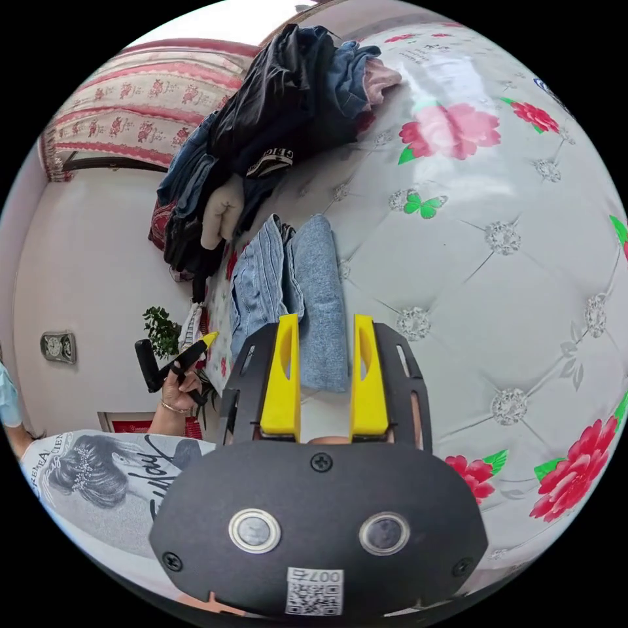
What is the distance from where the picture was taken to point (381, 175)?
0.180 metres

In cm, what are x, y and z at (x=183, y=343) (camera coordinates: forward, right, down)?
(78.3, -66.2, 11.2)

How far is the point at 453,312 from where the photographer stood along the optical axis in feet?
0.413

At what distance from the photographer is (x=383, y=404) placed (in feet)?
0.212

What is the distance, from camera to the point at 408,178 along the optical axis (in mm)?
153

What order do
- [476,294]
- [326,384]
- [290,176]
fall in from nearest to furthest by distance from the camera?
[476,294], [326,384], [290,176]

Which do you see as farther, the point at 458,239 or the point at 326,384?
the point at 326,384

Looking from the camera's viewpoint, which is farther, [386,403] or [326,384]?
[326,384]

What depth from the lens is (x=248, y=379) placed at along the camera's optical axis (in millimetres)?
76

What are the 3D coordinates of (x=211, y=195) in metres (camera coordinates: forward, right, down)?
(0.383, -0.280, -0.336)

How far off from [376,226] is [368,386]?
0.599 ft

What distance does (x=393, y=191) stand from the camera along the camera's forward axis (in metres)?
0.168

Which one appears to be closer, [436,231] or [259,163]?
[436,231]

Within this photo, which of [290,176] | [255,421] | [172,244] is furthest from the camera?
[172,244]

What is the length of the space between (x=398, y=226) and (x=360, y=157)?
145mm

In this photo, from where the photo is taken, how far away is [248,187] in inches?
16.16

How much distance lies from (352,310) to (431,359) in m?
0.099

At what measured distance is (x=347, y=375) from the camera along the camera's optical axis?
18.6 cm

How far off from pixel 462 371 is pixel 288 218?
0.370 meters

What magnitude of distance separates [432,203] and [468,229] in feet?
0.153

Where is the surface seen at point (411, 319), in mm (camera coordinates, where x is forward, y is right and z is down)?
(154, 87, -1)

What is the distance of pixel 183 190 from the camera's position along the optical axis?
1.150ft
